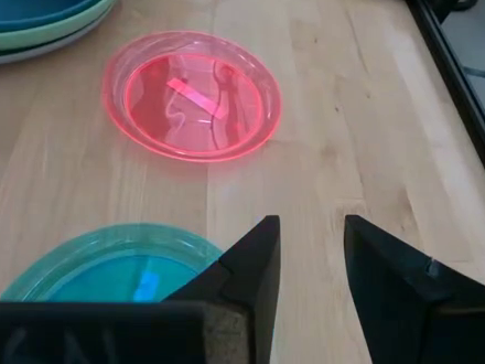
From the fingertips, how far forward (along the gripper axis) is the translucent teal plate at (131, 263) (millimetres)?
~104 mm.

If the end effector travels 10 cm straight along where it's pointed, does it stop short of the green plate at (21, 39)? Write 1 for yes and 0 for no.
1

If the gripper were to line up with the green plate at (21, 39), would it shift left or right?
Left.

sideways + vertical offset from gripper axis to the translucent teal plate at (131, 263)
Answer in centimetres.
Left 10.6 cm; down 8.6 cm.

